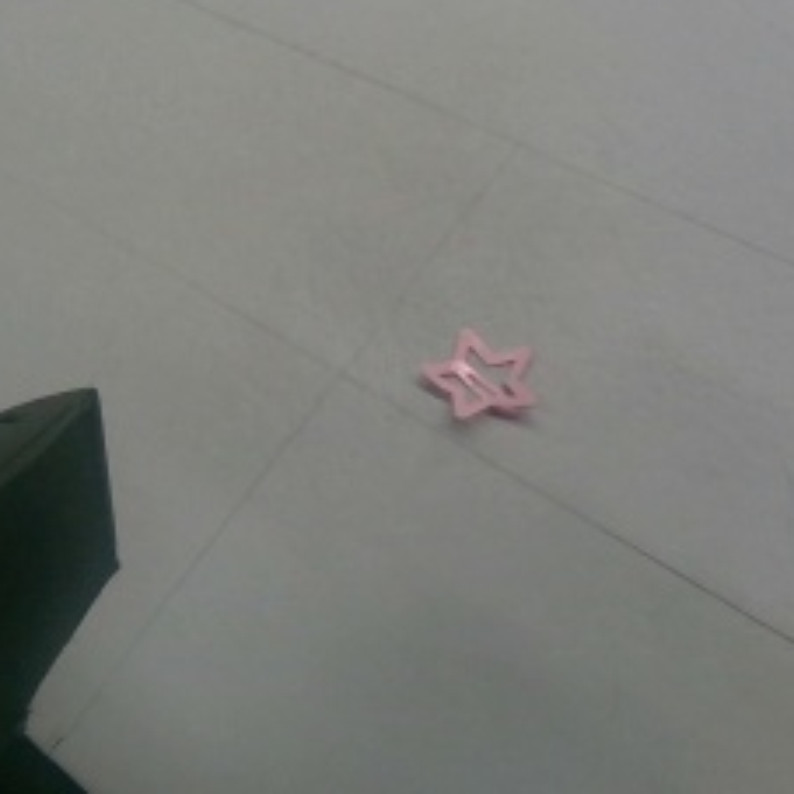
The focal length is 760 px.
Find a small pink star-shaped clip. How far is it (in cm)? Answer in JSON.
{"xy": [480, 397], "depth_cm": 19.6}
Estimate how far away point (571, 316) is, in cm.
20.5
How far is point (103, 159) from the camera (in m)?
0.24
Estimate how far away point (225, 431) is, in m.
0.20
